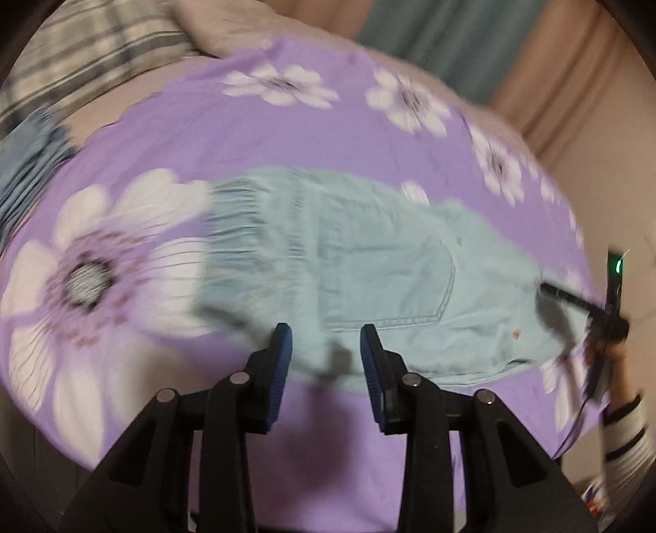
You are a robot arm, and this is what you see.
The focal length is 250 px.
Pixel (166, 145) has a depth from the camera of 21.3 cm.
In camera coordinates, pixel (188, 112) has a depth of 26.6 cm.
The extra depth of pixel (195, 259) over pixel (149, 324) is 3.6 cm.
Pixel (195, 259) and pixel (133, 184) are 11.4 cm apart.
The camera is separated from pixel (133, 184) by 17.1 cm.
